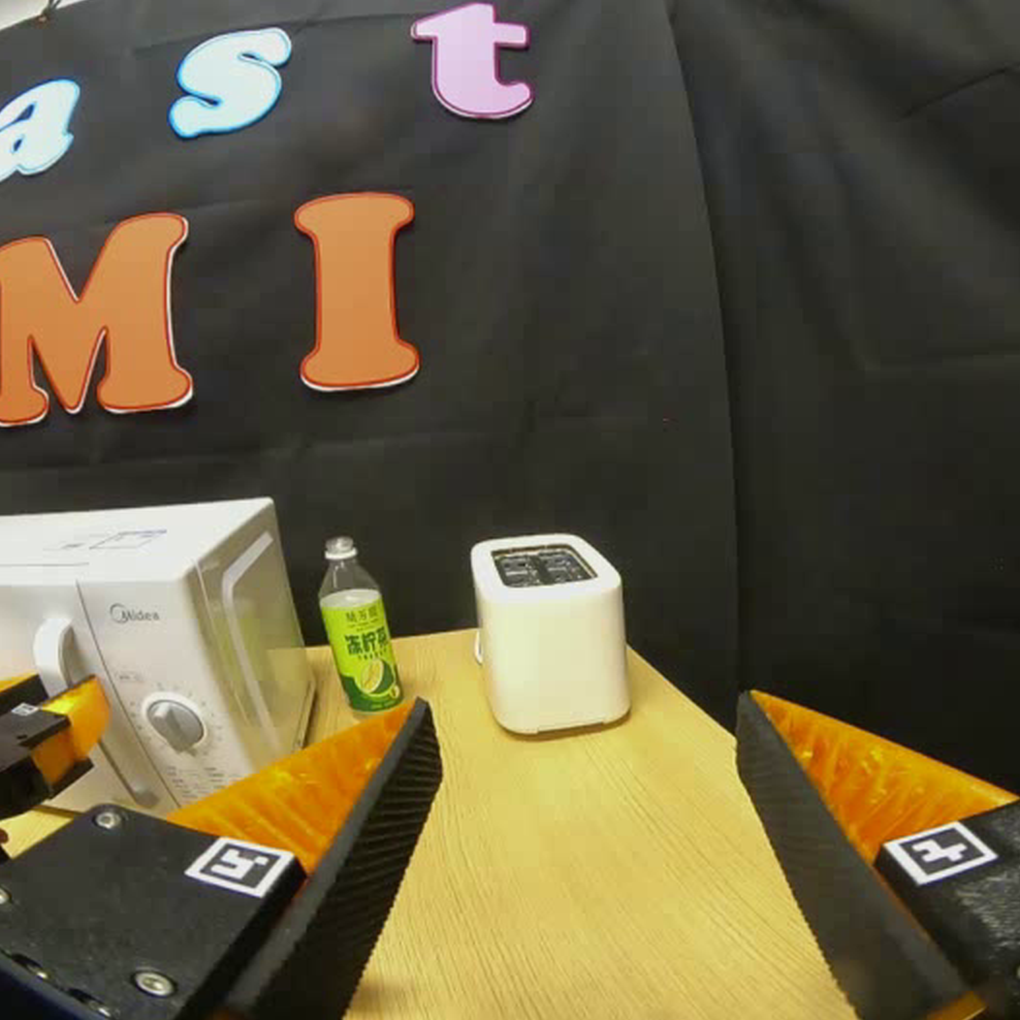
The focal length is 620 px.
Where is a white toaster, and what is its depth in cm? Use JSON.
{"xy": [545, 631], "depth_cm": 48.7}
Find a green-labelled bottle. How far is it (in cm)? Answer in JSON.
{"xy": [357, 646], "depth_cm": 52.2}
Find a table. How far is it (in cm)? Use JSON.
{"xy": [571, 902], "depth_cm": 27.1}
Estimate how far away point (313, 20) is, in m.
0.781
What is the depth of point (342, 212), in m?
0.825
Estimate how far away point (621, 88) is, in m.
0.978
